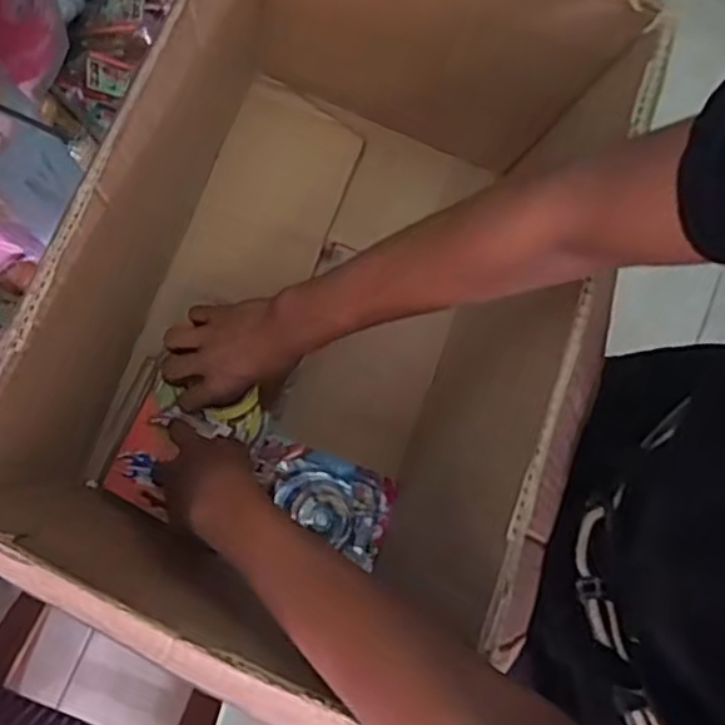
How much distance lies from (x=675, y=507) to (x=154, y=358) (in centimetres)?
47.3

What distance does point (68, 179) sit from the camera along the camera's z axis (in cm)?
86.8

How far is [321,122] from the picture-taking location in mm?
742

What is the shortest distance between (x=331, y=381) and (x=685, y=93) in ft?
4.323

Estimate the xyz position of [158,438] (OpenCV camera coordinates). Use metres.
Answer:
(-0.191, 0.068, 0.681)

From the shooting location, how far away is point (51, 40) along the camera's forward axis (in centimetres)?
94.1

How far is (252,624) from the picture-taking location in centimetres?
47.8

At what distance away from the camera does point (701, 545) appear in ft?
1.189

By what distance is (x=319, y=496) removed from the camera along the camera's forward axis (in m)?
0.693

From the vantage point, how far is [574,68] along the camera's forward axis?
0.572m

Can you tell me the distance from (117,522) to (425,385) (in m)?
0.292

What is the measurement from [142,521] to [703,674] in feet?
1.468

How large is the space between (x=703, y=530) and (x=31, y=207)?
0.786 m

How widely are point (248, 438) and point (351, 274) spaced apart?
224 mm

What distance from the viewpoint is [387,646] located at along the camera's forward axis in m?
0.377

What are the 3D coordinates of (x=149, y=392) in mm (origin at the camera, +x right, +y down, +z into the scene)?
(-203, 26, 690)

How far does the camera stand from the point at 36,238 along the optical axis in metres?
0.918

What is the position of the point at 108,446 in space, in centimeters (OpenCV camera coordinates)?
(-24.1, 7.6, 68.9)
